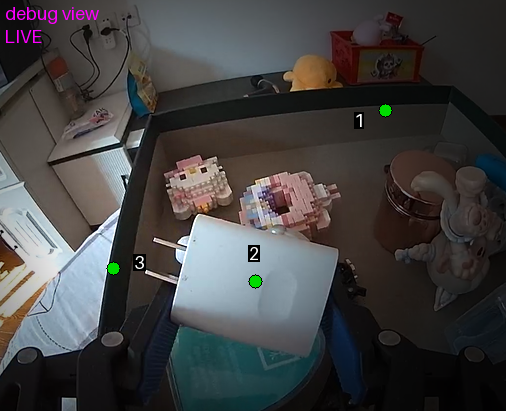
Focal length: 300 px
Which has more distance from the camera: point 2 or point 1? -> Point 1
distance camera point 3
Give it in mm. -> 133 mm
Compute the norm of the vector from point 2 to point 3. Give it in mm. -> 78 mm
